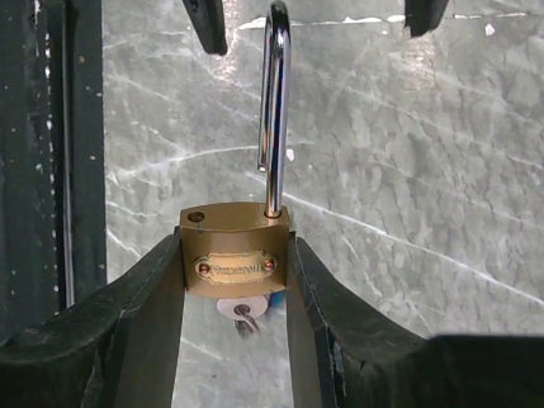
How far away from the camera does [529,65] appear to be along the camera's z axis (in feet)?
0.99

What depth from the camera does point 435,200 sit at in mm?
319

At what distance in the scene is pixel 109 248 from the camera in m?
0.36

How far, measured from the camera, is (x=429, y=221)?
1.053 feet

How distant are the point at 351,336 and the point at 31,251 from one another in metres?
0.35

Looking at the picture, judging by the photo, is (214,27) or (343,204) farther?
(343,204)

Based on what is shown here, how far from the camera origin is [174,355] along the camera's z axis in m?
0.13

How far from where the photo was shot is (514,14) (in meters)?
0.30

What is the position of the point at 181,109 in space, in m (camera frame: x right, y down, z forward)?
(-0.062, -0.065, 0.339)

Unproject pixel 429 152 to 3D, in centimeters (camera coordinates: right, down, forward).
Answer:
(9.9, -3.2, 31.6)

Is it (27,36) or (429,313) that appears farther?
(27,36)

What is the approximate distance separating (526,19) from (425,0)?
0.751 feet

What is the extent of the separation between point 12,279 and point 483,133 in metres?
0.35

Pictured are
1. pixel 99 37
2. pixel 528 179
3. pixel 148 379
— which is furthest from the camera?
pixel 99 37

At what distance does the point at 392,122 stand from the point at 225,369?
20.4 cm

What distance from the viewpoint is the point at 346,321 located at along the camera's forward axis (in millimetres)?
85

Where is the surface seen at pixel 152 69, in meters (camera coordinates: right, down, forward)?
(-0.083, -0.093, 0.339)

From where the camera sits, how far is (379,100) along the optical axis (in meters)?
0.32

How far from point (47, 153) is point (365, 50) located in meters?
0.24

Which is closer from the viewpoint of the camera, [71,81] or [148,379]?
[148,379]

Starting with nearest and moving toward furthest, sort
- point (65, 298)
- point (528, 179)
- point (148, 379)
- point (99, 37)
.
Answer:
point (148, 379)
point (528, 179)
point (99, 37)
point (65, 298)

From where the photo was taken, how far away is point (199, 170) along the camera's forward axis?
13.44 inches

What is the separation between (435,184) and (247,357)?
173 millimetres
